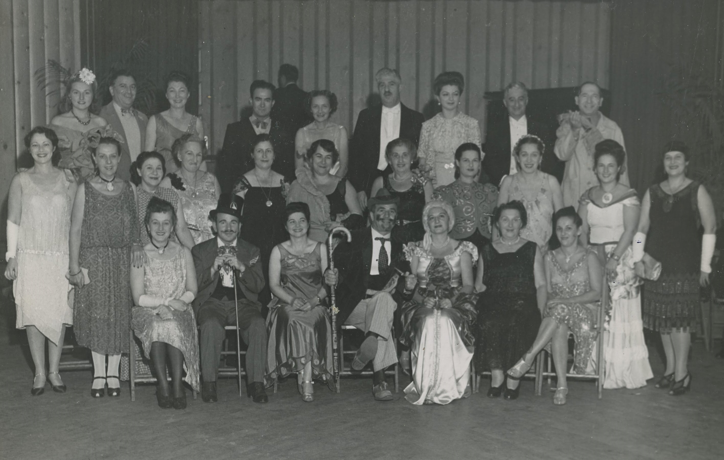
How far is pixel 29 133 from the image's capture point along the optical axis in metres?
5.51

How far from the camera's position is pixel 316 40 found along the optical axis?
886 cm

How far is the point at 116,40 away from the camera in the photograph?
27.1ft

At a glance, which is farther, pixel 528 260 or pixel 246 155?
pixel 246 155

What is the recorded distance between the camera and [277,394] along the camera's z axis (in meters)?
5.53

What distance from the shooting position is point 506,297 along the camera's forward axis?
221 inches

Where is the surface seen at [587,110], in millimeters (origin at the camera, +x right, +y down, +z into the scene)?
(1710, -905, 6273)

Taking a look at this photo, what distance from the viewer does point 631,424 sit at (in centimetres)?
483

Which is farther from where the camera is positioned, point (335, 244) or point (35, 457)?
point (335, 244)

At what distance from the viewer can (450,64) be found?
353 inches

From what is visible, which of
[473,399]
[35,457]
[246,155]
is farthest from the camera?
[246,155]

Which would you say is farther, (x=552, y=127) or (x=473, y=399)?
(x=552, y=127)

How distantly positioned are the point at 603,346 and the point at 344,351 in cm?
183

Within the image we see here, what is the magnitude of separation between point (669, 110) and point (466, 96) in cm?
220

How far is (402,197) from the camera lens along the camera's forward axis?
6.06 meters

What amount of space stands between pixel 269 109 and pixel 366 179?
0.99m

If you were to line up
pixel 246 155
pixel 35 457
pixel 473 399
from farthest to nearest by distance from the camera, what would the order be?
pixel 246 155 > pixel 473 399 > pixel 35 457

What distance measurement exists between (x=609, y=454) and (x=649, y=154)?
15.1 ft

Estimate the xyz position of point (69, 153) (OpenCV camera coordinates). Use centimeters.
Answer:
(-215, -56, 609)

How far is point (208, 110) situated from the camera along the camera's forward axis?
29.0ft

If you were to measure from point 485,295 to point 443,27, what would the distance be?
13.6 feet

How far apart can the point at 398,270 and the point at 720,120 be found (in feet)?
11.1

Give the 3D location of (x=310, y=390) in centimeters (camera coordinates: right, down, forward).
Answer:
(-34, 105, 538)
